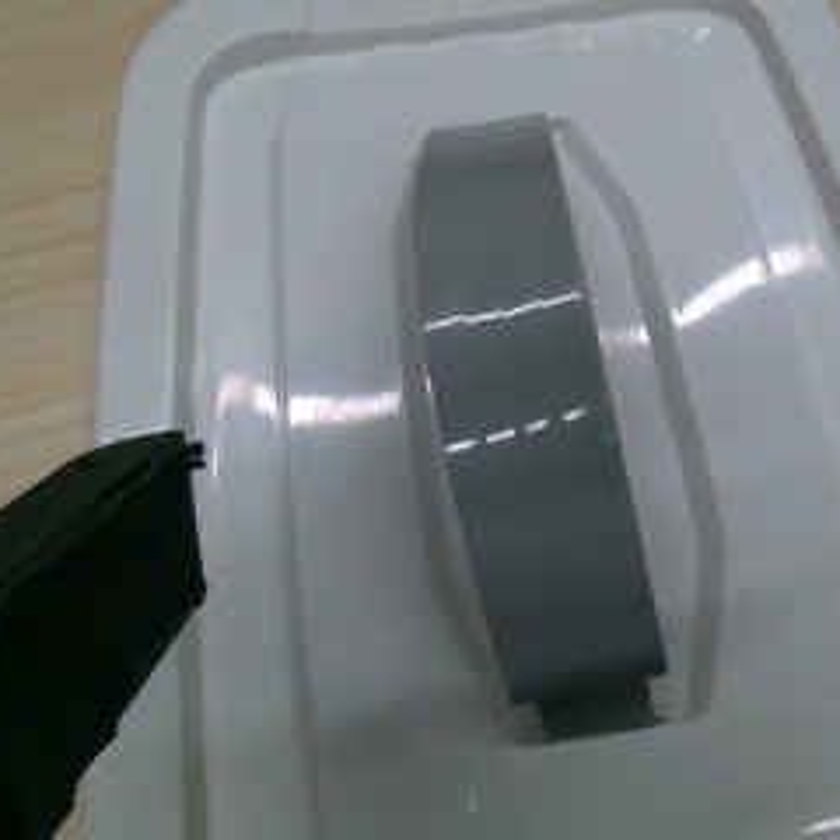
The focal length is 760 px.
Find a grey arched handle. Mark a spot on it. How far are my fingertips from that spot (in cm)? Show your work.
Where the fingertips would meet: at (565, 470), depth: about 11.4 cm
Grey arched handle: at (519, 386), depth: about 11.0 cm
Forward = object depth - fingertip depth = 11.0 - 11.4 = -0.4 cm
Right of the fingertips: about -0.7 cm
Down from the fingertips: about -1.2 cm
Distance = sqrt(forward^2 + right^2 + down^2) = sqrt((-0.4)^2 + (-0.7)^2 + (-1.2)^2) = 1.4 cm
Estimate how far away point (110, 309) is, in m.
0.158
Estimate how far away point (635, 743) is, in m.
0.122
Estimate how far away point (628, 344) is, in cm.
16.0
